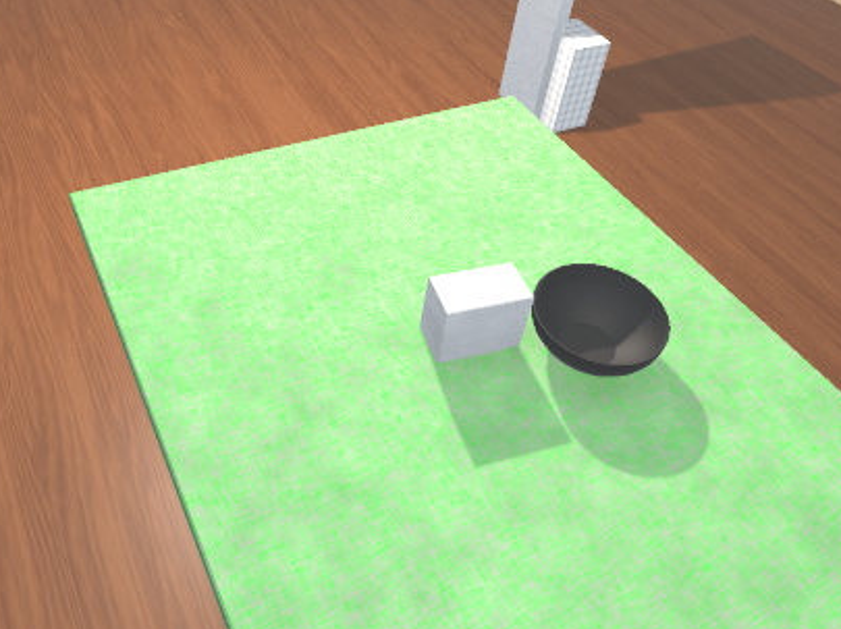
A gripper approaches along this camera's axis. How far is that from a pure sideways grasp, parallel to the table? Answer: 47°
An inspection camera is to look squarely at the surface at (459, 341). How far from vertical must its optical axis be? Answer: 90°
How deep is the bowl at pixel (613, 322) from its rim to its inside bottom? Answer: 0.05 m
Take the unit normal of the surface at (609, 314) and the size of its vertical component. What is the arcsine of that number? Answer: 53°
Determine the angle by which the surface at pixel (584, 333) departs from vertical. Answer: 89°
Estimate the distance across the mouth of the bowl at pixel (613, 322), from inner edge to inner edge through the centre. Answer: 0.14 m
